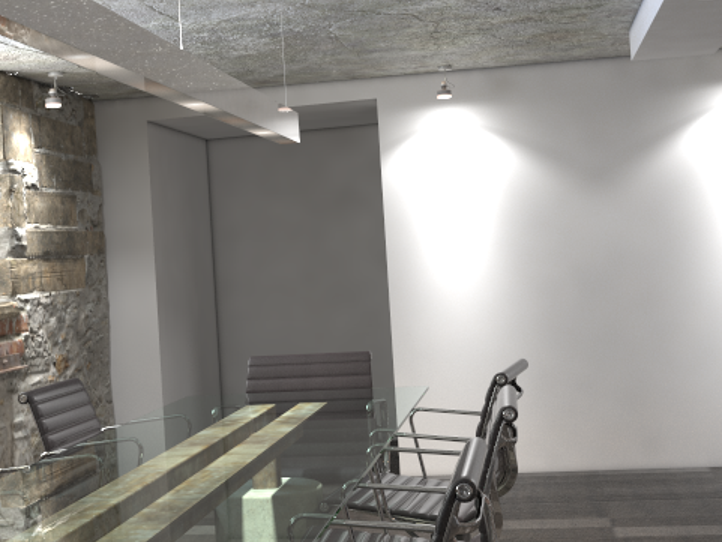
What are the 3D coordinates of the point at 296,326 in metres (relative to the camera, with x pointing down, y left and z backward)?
(0.36, 0.42, -8.64)

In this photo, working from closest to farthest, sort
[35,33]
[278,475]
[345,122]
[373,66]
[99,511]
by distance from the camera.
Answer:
[35,33], [99,511], [278,475], [373,66], [345,122]

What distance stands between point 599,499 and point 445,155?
78.1 inches

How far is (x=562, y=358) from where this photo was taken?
7072mm

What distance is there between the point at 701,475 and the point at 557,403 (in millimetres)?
800

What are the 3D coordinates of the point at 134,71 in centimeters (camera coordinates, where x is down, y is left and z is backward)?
(-43, 49, -286)

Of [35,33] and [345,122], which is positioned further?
[345,122]

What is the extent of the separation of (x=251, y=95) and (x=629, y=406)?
3629 mm

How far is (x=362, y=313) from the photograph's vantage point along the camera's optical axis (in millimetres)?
8582

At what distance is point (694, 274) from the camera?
275 inches

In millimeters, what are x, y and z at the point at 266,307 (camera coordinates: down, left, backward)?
(233, 618, -8663)

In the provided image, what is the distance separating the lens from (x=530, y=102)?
23.2 ft

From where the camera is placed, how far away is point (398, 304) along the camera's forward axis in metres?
7.18

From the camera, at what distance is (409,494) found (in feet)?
13.7

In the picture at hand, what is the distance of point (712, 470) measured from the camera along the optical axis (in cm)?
688

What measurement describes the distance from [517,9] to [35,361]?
9.07 feet

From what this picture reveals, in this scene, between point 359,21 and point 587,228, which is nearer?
point 359,21

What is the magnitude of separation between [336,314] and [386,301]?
0.33 meters

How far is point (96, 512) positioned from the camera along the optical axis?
2.71m

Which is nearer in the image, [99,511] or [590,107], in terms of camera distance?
[99,511]

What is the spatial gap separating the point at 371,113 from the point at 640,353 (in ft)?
7.01

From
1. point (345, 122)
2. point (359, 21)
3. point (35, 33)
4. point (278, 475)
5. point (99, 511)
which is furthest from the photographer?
point (345, 122)

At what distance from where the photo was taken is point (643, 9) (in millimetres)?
5384
